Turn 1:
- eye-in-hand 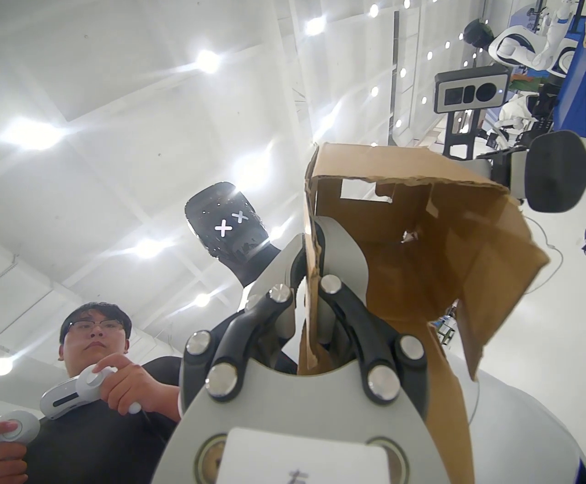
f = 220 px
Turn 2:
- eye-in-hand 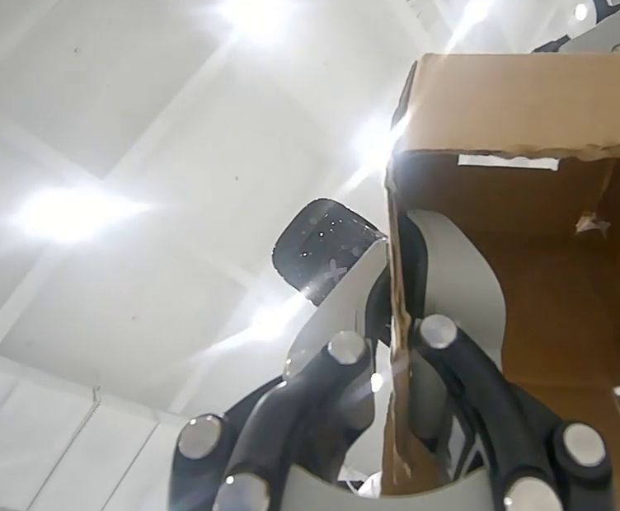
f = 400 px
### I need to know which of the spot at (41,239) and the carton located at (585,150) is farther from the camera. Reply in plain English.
Given the spot at (41,239) and the carton located at (585,150), the farther one from the lens is the spot at (41,239).

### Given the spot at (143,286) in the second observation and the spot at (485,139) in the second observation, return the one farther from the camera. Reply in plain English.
Of the pair the spot at (143,286) in the second observation and the spot at (485,139) in the second observation, the one farther out is the spot at (143,286) in the second observation.

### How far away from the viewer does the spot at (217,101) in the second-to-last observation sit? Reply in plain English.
Looking through the camera, the spot at (217,101) in the second-to-last observation is about 319 centimeters away.

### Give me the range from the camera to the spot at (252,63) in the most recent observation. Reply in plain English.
Relative to the camera, the spot at (252,63) in the most recent observation sits at a depth of 352 centimeters.

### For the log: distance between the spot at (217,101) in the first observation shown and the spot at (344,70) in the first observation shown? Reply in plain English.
In the real scene, the spot at (217,101) in the first observation shown and the spot at (344,70) in the first observation shown are separated by 261 centimeters, point to point.

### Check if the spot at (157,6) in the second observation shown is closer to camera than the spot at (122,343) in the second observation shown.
yes

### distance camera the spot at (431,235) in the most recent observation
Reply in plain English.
The camera sees the spot at (431,235) in the most recent observation at a depth of 10 centimeters.

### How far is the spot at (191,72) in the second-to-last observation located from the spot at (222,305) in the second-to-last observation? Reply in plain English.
The actual distance between the spot at (191,72) in the second-to-last observation and the spot at (222,305) in the second-to-last observation is close to 413 centimeters.

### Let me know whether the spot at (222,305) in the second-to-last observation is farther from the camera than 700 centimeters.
no

